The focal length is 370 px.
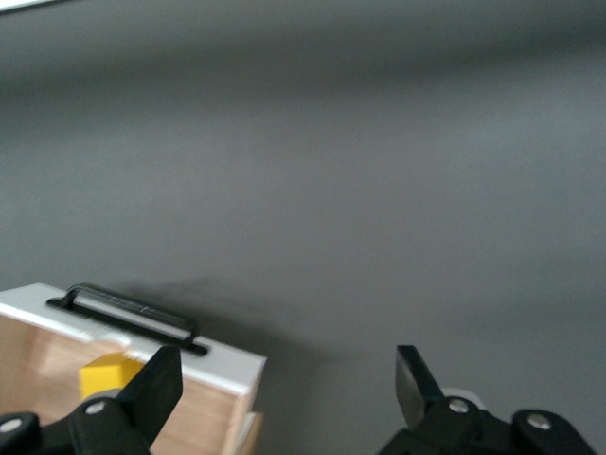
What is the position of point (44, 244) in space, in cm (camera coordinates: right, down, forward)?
(-42.4, 2.5, 58.8)

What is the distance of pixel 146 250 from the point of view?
572mm

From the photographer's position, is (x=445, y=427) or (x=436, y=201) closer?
(x=445, y=427)

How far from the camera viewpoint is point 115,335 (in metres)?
0.409

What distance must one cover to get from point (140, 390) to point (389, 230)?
17.83 inches

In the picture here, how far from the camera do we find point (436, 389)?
0.382 feet

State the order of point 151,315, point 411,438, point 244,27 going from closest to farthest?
point 411,438 → point 151,315 → point 244,27

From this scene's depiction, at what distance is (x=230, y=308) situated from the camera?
0.568 metres

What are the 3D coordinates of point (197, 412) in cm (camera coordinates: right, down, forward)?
(-13.6, 23.1, 45.7)

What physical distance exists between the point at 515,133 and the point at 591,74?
0.119 m

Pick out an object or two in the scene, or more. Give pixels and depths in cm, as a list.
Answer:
- block (106,373): 41.1 cm
- handle (128,309): 43.4 cm

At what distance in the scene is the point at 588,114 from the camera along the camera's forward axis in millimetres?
490

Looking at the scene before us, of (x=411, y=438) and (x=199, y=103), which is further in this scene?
(x=199, y=103)

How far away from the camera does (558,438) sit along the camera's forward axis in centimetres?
8.9

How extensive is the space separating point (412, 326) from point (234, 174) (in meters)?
0.347

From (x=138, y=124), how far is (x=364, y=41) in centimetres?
35.3

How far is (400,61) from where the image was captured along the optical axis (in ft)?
1.664

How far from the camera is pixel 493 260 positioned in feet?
1.711
